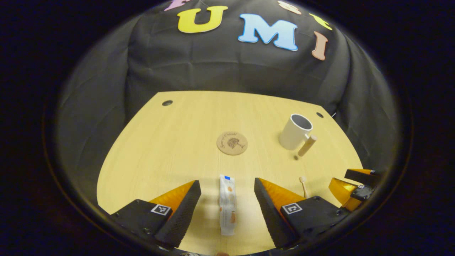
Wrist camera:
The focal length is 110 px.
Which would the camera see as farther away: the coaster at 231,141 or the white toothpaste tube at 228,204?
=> The coaster.
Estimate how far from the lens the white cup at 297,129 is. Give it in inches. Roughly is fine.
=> Around 11 in.
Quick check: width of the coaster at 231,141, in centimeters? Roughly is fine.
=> Around 9 cm.
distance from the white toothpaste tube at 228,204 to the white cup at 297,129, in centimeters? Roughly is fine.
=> Around 28 cm.
